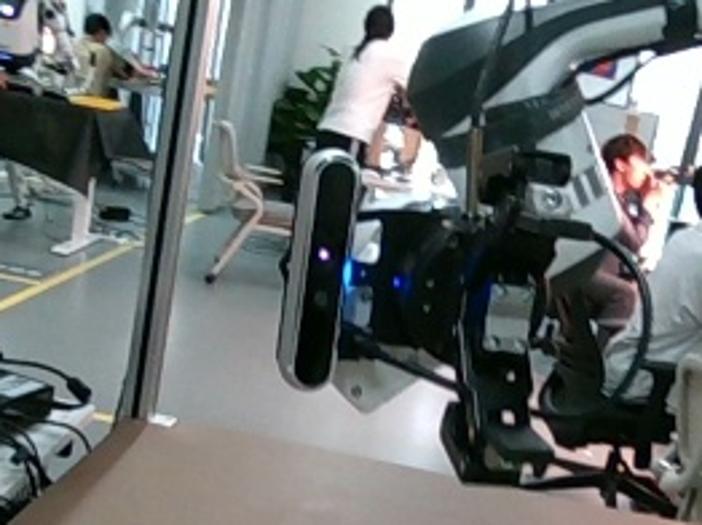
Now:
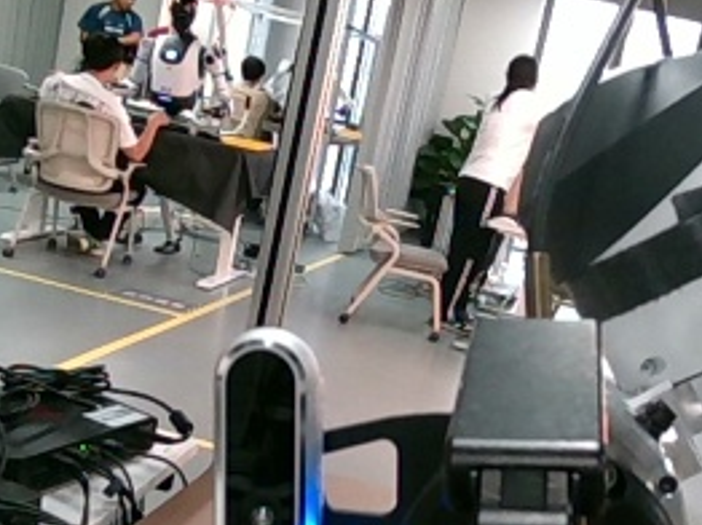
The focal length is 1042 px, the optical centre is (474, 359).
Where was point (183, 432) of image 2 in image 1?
[81, 398]
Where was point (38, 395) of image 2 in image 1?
out of view
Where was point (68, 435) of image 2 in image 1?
out of view
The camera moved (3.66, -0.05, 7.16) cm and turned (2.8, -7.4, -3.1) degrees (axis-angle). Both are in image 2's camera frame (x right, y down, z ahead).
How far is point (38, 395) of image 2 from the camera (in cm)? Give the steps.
Same point in image 1: out of view, so can't triangulate
Estimated depth ≈ 131.0 cm
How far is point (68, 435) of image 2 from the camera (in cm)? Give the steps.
Same point in image 1: out of view, so can't triangulate
Estimated depth ≈ 124.8 cm
